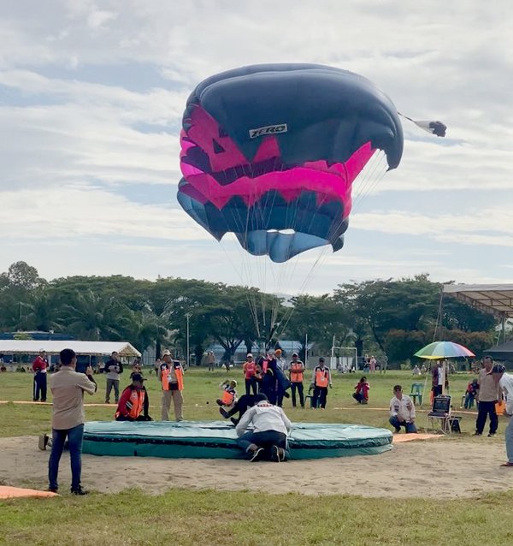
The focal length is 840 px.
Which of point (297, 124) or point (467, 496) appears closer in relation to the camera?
point (467, 496)

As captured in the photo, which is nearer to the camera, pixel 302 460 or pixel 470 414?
pixel 302 460

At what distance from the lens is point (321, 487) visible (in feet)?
25.6

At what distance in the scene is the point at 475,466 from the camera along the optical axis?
9.26 meters

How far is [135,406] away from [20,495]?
5057mm

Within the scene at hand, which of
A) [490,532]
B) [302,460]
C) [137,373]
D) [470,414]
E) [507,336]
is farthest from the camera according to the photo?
[507,336]

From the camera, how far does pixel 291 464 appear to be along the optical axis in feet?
30.7

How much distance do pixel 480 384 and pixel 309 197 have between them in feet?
15.9

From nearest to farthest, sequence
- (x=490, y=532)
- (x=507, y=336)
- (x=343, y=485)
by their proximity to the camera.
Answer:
(x=490, y=532) < (x=343, y=485) < (x=507, y=336)

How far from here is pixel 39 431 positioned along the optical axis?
42.2 feet

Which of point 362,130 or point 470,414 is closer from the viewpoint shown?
point 362,130

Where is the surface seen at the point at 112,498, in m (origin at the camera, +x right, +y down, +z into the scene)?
(-1.22, 1.90, 7.06)

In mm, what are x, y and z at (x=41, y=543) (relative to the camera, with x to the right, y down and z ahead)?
(-1405, 1768, 5465)

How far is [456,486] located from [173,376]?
7.26m

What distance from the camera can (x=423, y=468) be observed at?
912cm

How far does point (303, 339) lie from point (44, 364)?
44.5 m

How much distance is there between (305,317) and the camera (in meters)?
62.9

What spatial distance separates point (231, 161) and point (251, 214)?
1.52 m

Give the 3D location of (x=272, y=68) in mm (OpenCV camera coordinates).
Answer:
(261, -3360, 13781)

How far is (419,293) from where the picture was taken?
210 ft

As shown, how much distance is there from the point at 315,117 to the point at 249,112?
3.47 feet

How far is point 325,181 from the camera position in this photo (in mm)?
15805

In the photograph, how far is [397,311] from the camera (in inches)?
2514
